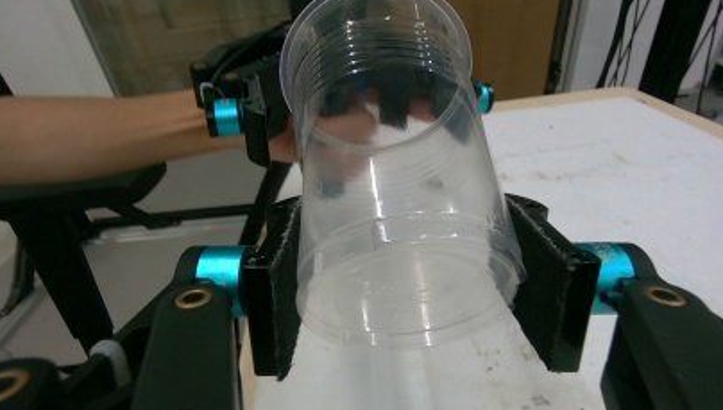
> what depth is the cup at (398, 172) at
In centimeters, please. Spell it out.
Eight centimetres.
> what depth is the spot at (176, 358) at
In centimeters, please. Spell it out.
Five centimetres.
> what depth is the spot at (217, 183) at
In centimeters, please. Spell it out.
One hundred sixty-five centimetres.
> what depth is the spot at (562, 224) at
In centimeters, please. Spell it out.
Thirty-four centimetres.
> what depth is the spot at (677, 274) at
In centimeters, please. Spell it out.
Twenty-eight centimetres.
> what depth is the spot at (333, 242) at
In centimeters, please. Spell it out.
Eight centimetres.
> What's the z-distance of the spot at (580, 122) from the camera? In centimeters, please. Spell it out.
Fifty-one centimetres.
